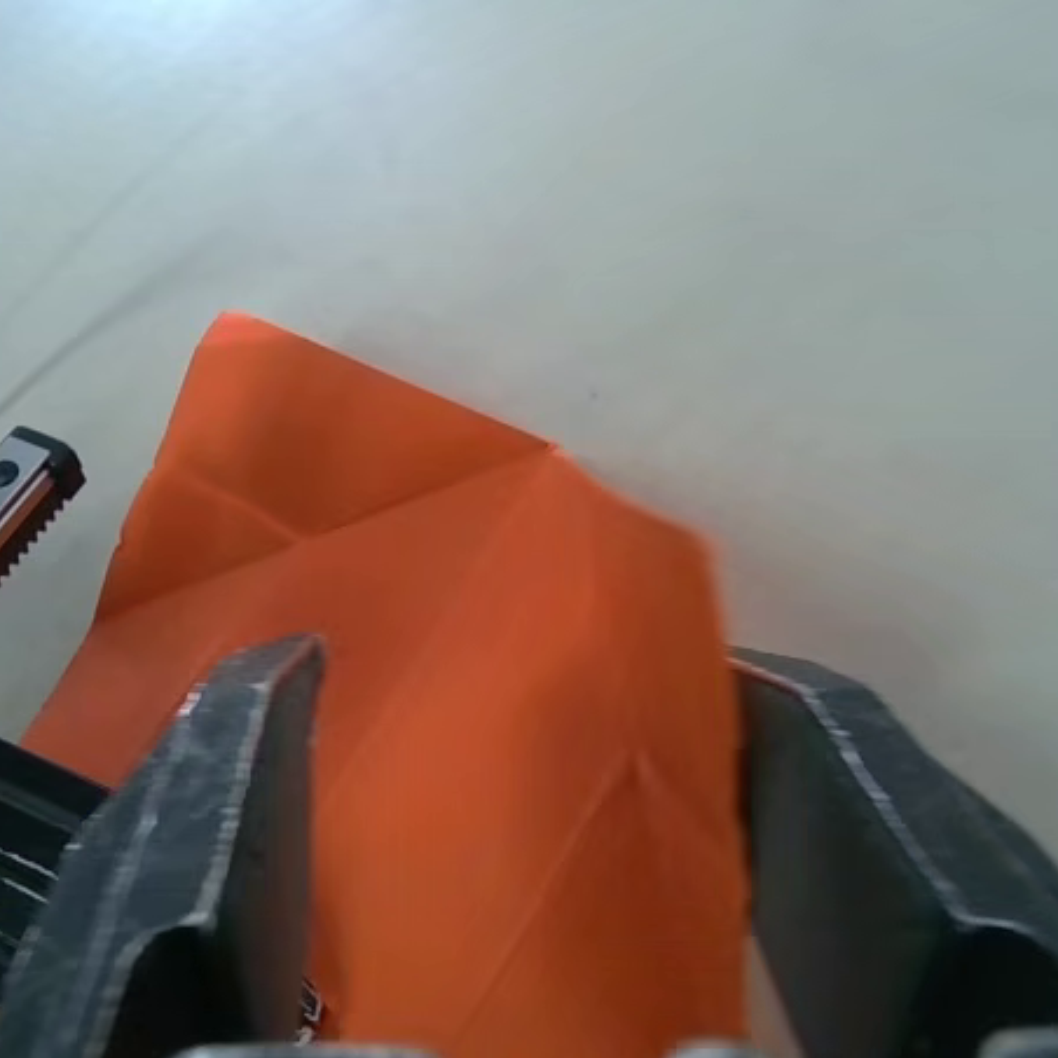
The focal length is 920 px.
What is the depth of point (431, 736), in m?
0.129
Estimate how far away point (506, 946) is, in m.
0.109
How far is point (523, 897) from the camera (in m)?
0.111
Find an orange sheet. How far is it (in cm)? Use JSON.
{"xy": [532, 918], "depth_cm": 10.9}
